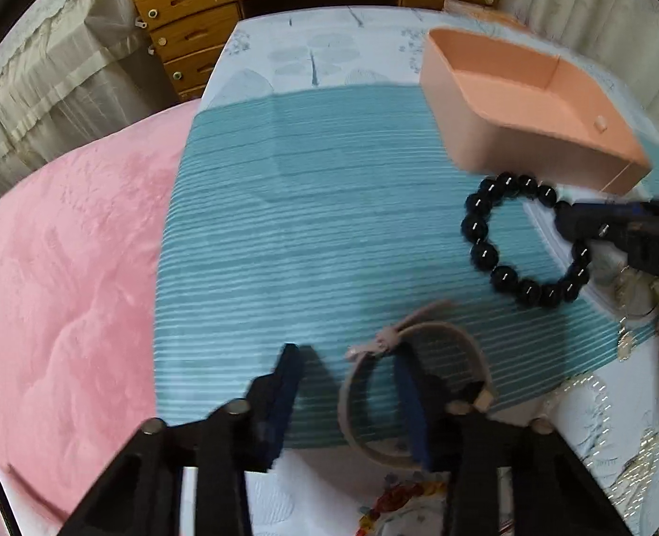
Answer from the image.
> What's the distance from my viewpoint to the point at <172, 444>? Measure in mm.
About 69 millimetres.
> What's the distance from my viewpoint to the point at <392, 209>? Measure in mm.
About 152 millimetres.
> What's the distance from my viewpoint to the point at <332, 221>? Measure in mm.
About 151 millimetres.
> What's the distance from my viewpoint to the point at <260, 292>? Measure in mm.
About 140 millimetres.
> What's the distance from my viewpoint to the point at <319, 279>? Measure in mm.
About 140 millimetres.
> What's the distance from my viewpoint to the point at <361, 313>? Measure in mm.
About 134 millimetres.
